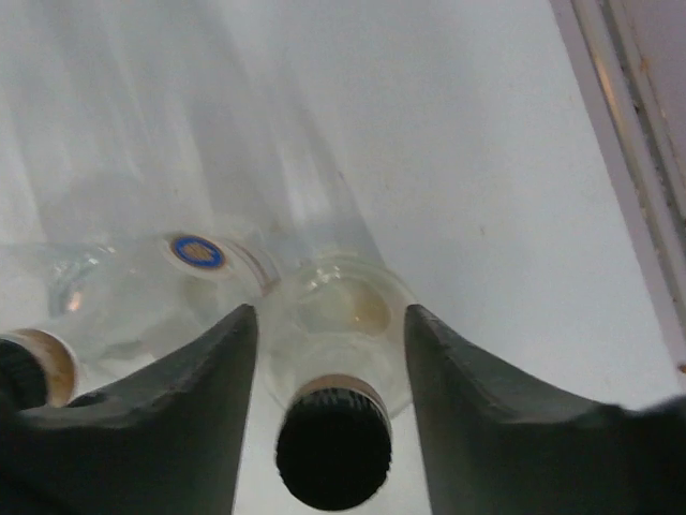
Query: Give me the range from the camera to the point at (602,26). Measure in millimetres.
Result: 372 millimetres
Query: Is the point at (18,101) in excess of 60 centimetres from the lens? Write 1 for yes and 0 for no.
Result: 0
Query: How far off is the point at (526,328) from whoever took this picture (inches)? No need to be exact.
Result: 14 inches
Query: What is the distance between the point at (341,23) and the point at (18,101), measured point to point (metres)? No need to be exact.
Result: 0.27 metres
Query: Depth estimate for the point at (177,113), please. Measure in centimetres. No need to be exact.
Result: 36 centimetres
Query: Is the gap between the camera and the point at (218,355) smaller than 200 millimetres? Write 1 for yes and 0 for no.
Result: 1
